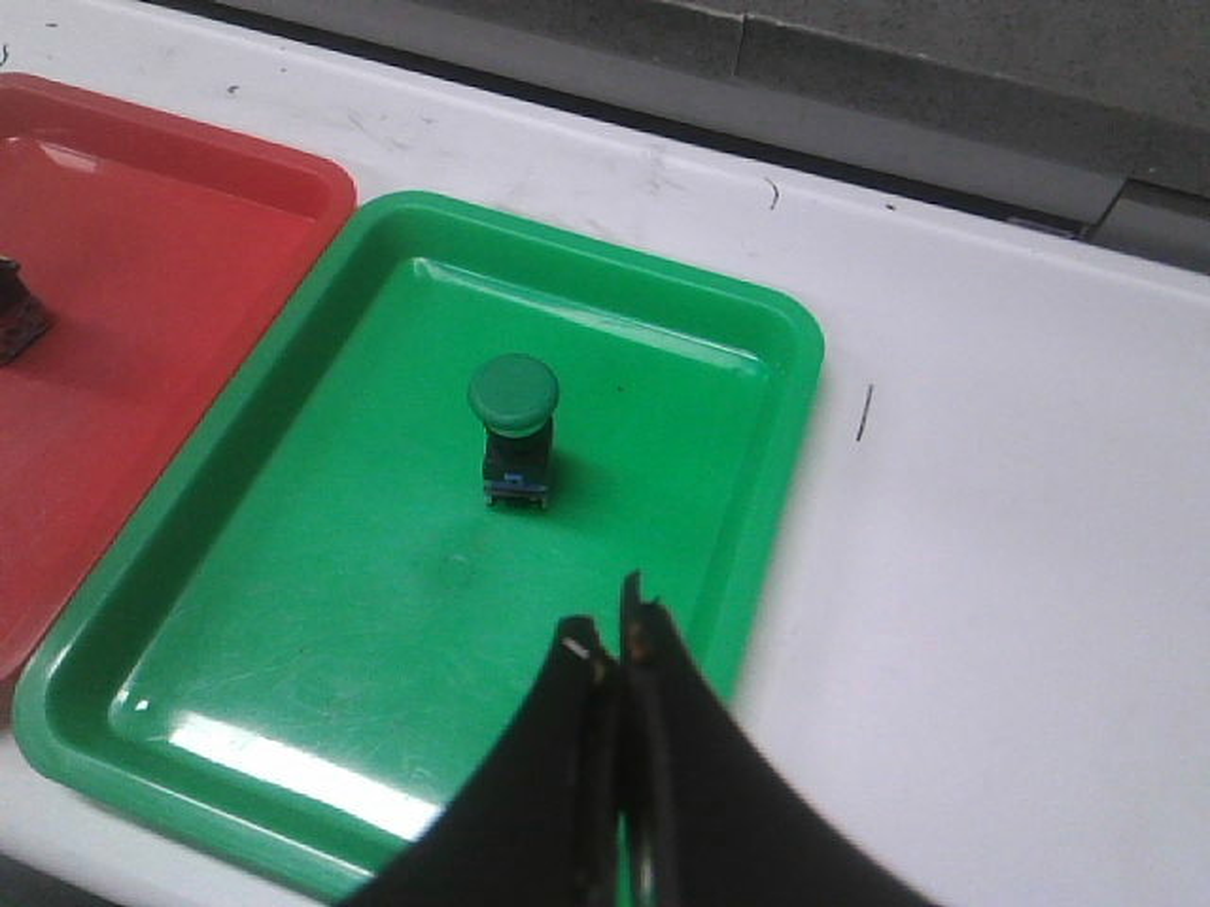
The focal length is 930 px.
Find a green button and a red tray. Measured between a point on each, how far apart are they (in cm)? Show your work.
Green button: pixel (515, 388), depth: about 38.3 cm
Red tray: pixel (161, 231), depth: about 51.8 cm
Difference across the image: about 22.7 cm
Depth difference = 51.8 - 38.3 = 13.5 cm
Total distance = sqrt(difference across the image^2 + depth difference^2) = sqrt(22.7^2 + 13.5^2) = 26.4 cm
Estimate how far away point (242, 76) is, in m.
0.60
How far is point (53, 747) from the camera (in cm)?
33.6
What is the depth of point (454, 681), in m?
0.39
